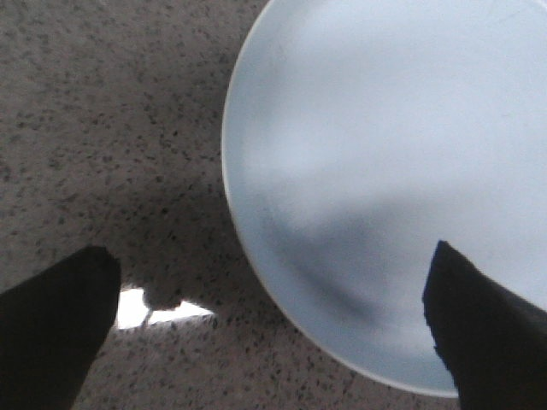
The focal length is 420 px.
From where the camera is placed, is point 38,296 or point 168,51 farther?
point 168,51

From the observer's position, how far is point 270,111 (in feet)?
0.56

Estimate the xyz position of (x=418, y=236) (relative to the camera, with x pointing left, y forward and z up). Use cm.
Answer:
(-6.0, 17.6, -2.1)

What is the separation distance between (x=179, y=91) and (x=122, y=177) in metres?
0.04

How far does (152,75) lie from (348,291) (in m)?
0.12

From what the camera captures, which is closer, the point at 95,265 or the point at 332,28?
the point at 95,265

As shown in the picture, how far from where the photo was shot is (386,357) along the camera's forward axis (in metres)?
0.16

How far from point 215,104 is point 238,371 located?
0.359ft

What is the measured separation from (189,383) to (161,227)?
0.06 metres

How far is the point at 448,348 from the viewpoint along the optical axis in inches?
3.57

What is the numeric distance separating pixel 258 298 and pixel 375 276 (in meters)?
0.05

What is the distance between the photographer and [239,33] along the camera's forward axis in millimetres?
177

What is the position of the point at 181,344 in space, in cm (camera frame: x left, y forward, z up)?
(3.7, 16.9, -6.4)

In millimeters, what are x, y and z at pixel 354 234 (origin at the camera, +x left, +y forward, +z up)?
(-33, 175, -20)

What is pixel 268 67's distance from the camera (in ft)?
0.55

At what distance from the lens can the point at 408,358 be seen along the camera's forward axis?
6.31 inches

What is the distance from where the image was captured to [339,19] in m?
0.18

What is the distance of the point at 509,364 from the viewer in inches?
2.83

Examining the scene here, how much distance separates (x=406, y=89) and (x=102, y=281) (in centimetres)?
14.3

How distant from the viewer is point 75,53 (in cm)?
17.3

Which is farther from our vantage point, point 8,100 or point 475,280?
point 8,100
